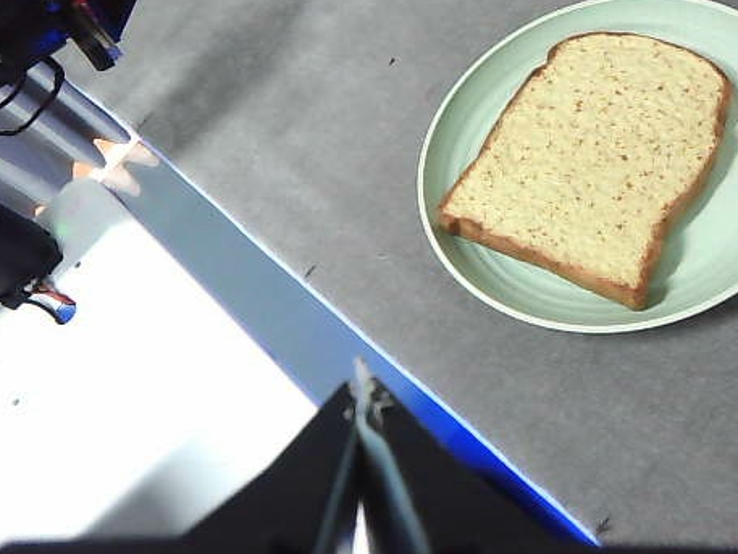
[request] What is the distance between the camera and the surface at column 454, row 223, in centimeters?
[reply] 39.0 centimeters
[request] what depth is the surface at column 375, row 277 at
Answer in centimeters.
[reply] 42.6 centimeters
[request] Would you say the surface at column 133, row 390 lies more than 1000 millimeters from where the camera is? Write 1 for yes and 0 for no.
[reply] 0
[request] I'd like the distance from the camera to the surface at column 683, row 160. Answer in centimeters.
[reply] 35.5 centimeters
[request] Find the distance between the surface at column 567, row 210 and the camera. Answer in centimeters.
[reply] 36.7 centimeters
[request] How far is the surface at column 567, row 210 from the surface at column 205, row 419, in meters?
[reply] 0.238 meters
